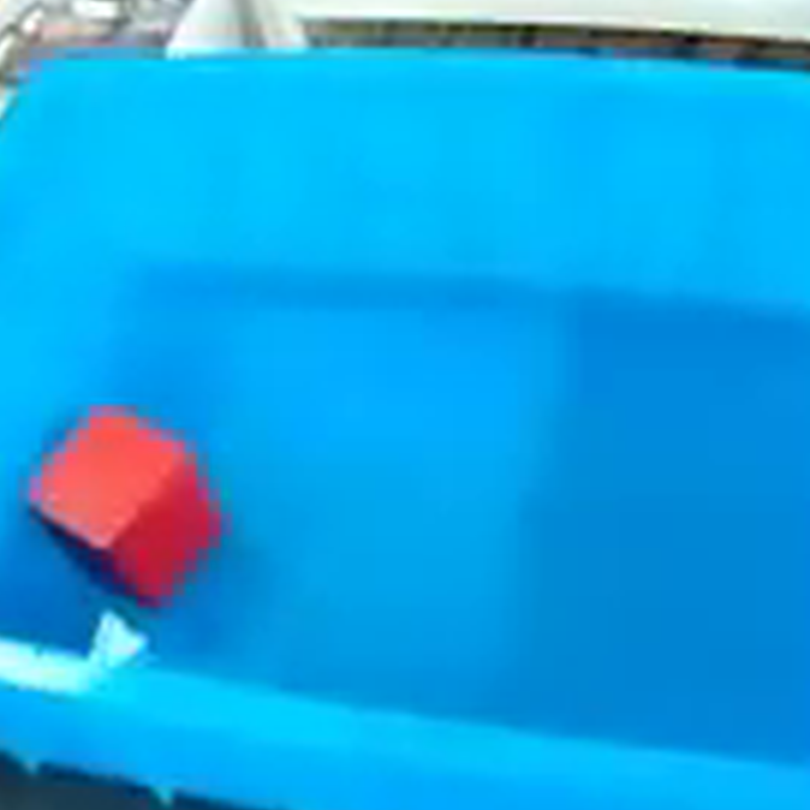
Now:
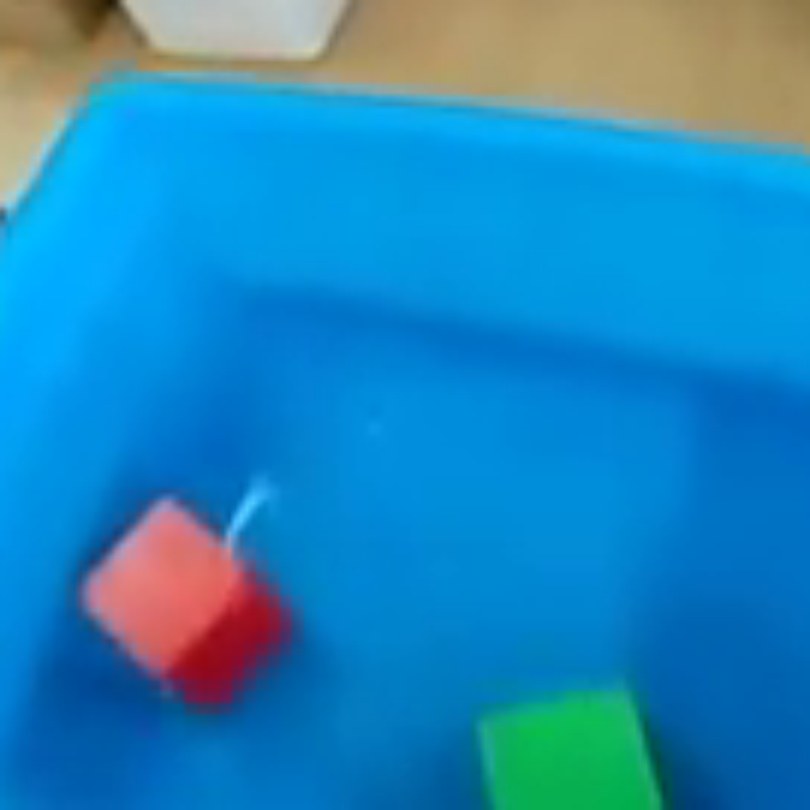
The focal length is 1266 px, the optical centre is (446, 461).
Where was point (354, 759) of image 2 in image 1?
[282, 642]
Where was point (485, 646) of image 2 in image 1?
[398, 532]
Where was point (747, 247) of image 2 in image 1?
[604, 155]
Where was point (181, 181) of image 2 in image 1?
[104, 159]
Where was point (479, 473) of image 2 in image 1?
[380, 392]
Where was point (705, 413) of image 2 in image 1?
[580, 327]
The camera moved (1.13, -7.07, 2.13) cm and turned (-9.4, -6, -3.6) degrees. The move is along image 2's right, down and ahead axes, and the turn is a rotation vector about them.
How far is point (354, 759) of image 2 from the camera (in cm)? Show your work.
Same point in image 1: (282, 642)
Lens distortion: small
Without the rotation = (282, 642) rotated by (9.4, 6, 3.6) degrees = (412, 426)
Shift in y = 426 − 759 = -333 px
Pixels from centre = 426 − 461 = -35 px
Depth = (focal length × move down − pixels from centre × move ahead) / shift = (1266 × (-7.07) − (-35) × 2.13) / (-333) = (-8950.62 − (-74.55)) / (-333) = -8876.07 / (-333) = 26.7 cm
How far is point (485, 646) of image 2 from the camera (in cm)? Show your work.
Same point in image 1: (398, 532)
Lens distortion: small
Without the rotation = (398, 532) rotated by (9.4, 6, 3.6) degrees = (533, 325)
Shift in y = 325 − 646 = -321 px
Pixels from centre = 325 − 461 = -136 px
Depth = (focal length × move down − pixels from centre × move ahead) / shift = (1266 × (-7.07) − (-136) × 2.13) / (-321) = (-8950.62 − (-289.68)) / (-321) = -8660.94 / (-321) = 27.0 cm
